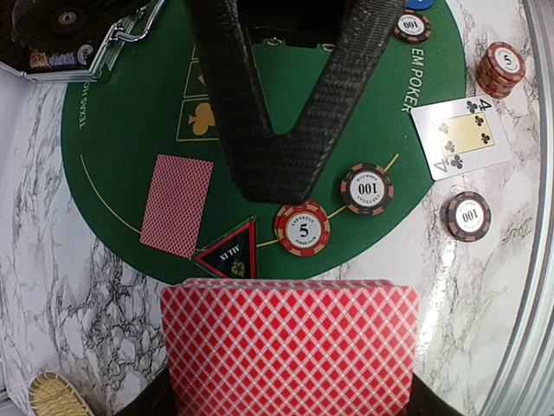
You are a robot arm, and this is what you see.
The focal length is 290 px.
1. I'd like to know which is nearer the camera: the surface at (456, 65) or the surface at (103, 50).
the surface at (456, 65)
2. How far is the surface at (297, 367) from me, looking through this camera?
2.4 inches
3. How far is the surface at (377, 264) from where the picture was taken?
8.7 inches
